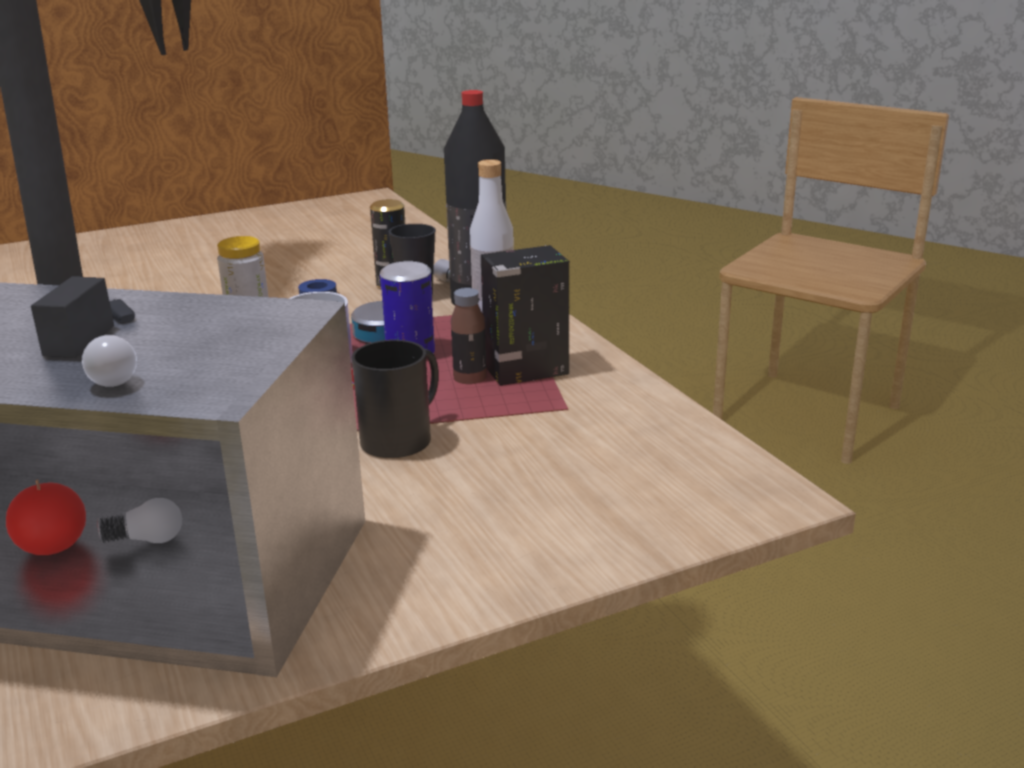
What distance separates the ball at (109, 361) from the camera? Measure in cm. 81.8 cm
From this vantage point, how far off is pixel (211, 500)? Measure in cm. 110.5 cm
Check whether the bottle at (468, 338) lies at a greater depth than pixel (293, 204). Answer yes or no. No
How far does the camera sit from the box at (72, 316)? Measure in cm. 88.2 cm
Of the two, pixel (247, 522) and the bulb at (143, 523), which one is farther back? The bulb at (143, 523)
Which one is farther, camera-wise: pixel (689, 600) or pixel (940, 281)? Pixel (940, 281)
